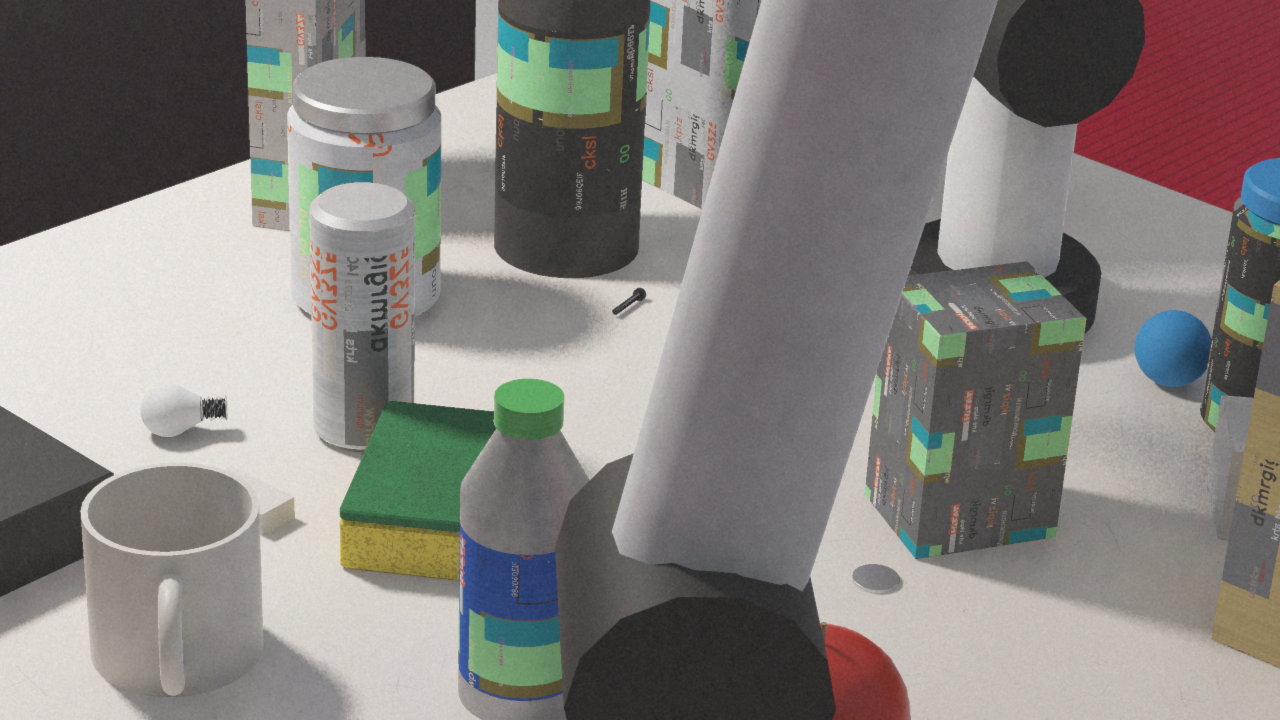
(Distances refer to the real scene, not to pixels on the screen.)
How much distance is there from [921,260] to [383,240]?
14.08 inches

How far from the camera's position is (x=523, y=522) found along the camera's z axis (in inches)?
44.24

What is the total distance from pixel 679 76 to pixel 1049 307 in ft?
1.379

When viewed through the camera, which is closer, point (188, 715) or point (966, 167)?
point (188, 715)

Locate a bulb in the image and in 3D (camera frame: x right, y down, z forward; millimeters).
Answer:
[178, 409], at (-239, 26, 1369)

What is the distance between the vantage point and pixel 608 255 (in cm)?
156.7

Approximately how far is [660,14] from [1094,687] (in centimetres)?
58.1

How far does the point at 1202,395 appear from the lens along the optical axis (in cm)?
144.1

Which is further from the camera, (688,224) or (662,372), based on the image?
(688,224)

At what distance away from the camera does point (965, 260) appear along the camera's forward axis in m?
1.508

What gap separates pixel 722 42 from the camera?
1595 mm

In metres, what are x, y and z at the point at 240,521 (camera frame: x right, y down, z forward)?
(-0.183, 0.074, 1.214)

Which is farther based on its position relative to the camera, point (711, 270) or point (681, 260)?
point (681, 260)

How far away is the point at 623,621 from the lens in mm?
909

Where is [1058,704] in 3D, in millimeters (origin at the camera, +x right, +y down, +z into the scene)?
(191, 158, 1209)

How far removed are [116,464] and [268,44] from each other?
30.9 cm

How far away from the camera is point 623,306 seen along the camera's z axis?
152.6cm

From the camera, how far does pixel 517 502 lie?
1124mm

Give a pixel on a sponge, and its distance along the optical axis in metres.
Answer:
(412, 490), 1.283 metres
